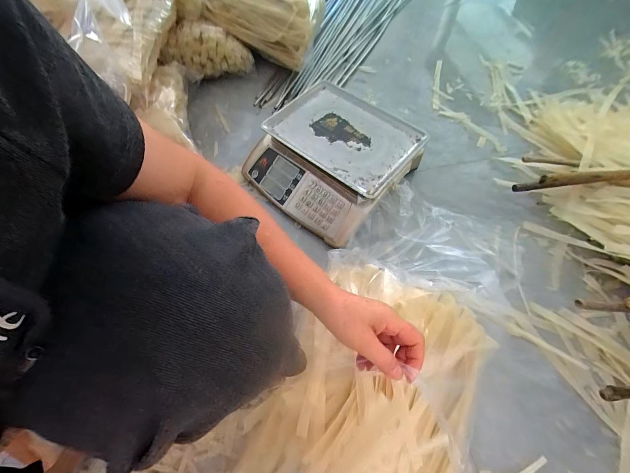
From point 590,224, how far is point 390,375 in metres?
0.624

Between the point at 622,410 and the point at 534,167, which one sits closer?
the point at 622,410

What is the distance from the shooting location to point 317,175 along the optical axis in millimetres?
670

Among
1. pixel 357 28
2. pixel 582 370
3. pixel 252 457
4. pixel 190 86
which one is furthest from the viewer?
pixel 357 28

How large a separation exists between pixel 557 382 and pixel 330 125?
2.316ft

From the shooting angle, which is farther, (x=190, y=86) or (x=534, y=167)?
(x=190, y=86)

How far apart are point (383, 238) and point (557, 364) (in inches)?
15.65

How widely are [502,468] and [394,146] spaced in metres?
0.637

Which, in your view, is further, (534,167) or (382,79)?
(382,79)

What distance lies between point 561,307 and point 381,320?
0.518 metres

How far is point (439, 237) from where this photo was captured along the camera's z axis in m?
0.650

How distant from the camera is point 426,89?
92.0 centimetres

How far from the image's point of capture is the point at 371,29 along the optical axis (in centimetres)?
102.2

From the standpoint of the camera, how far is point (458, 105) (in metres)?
0.903

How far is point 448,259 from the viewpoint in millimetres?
560

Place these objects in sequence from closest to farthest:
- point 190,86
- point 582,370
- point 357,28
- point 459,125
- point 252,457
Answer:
1. point 252,457
2. point 582,370
3. point 459,125
4. point 190,86
5. point 357,28

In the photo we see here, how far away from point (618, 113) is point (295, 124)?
2.913 feet

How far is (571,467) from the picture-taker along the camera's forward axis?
465 millimetres

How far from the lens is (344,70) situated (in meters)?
1.021

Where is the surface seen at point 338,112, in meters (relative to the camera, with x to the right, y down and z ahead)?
(0.061, -0.315, 0.720)

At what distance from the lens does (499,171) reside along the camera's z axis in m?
0.750

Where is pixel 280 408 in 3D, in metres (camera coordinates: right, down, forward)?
(-0.053, 0.265, 0.438)

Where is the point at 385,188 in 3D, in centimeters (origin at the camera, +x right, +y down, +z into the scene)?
(15.6, -10.8, 62.8)
